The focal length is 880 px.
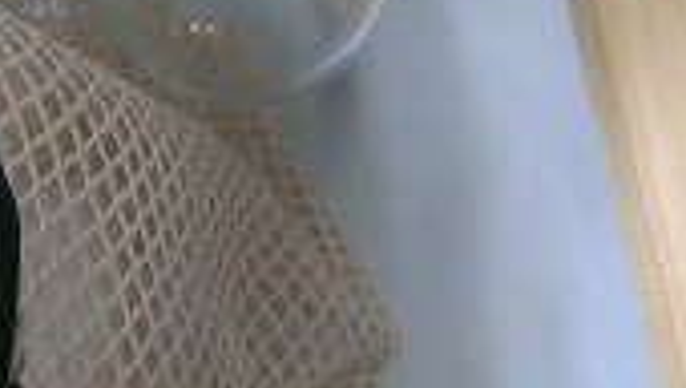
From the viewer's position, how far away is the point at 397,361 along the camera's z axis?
0.236 m

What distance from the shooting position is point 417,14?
0.901 feet

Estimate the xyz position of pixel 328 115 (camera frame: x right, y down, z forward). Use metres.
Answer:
(-0.004, -0.024, 0.268)

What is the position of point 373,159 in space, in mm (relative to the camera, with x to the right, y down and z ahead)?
(9, -10, 259)

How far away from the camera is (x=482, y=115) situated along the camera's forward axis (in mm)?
257

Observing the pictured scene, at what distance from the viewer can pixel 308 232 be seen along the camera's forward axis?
24.3 centimetres

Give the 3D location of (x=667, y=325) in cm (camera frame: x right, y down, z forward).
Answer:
(8.8, 3.5, 23.6)

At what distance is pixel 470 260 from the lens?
24.2cm

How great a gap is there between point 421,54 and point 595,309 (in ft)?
0.305

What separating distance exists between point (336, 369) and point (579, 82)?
4.24 inches

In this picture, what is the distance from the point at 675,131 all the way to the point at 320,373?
0.125m

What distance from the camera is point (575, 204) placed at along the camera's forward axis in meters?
0.241

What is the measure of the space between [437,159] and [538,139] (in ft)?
0.097

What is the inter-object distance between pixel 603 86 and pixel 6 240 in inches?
8.22

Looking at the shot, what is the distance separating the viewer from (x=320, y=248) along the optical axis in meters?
0.242

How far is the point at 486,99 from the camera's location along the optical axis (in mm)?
258

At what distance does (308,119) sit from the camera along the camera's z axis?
269 millimetres
